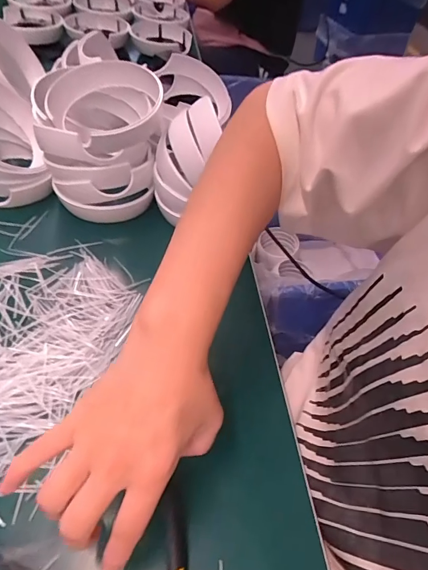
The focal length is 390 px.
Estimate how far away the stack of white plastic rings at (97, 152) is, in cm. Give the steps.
Opposite edges: (97, 61), (96, 223)
Physical size ≈ 18.4 cm
Apparent size = √((97 − 96)² + (223 − 61)²) = 162 px
Distance from the camera = focal length × physical size ÷ apparent size = 390 × 18.4 ÷ 162 = 44.3 cm
